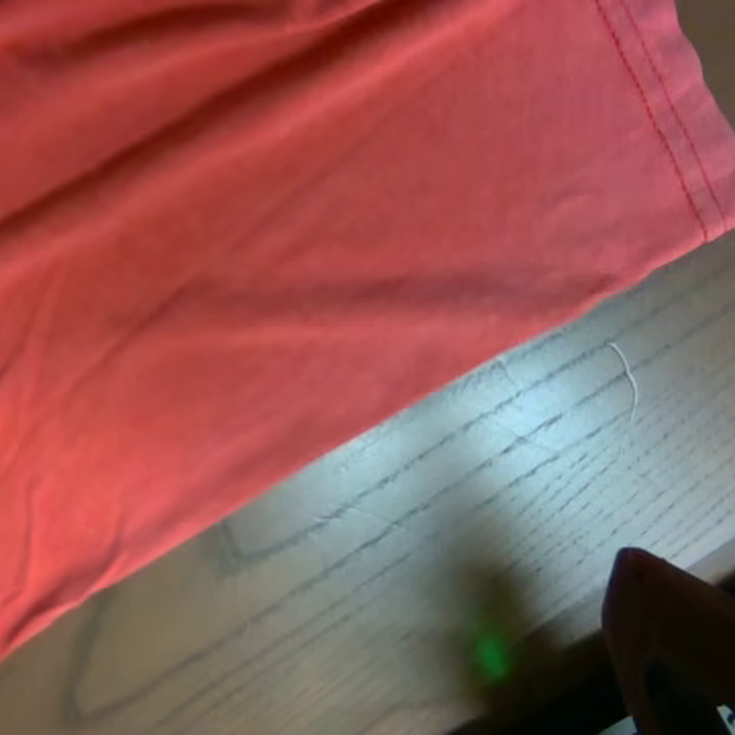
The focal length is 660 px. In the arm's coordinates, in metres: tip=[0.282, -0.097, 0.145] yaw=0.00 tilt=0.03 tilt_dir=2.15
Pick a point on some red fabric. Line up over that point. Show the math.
Red fabric: at (68, 252)
Going straight down, the gripper lands at: (283, 288)
Gap right in the picture ≈ -0.078 m
Gap up in the picture ≈ 0.013 m
Picture right, in the arm's axes = (cos(yaw), sin(yaw)) = (cos(0.00), sin(0.00)) = (1.000, 0.000)
Picture up, in the arm's axes = (-sin(yaw), cos(yaw)) = (0.000, 1.000)
Move = gap right × picture right + gap up × picture up = -0.078 × (1.000, 0.000) + 0.013 × (0.000, 1.000) = (-0.078, 0.013) m
New position = tip + move = (0.282, -0.097) + (-0.078, 0.013) = (0.204, -0.084) m
Distance to move = √((-0.078)² + 0.013²) = 0.079 m
Already lined up (within 0.02 m)? 0.079 ≥ 0.02, so no
